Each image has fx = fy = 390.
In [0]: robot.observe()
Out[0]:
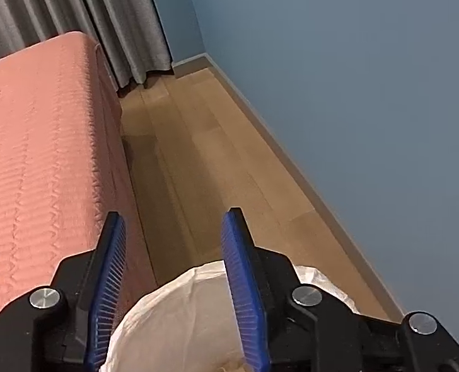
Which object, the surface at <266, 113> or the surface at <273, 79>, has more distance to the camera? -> The surface at <266, 113>
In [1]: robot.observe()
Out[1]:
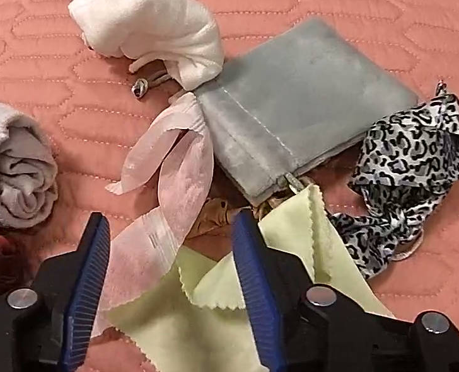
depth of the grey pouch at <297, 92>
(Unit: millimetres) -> 168 millimetres
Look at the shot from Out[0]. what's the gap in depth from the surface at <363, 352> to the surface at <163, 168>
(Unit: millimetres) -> 1258 millimetres
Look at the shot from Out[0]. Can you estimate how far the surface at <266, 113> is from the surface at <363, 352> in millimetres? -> 1214 millimetres
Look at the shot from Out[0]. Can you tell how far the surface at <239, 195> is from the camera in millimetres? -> 1178 millimetres
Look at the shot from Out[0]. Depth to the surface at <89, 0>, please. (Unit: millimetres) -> 1419 millimetres
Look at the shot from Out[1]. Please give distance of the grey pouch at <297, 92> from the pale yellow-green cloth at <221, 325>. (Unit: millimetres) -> 103 millimetres
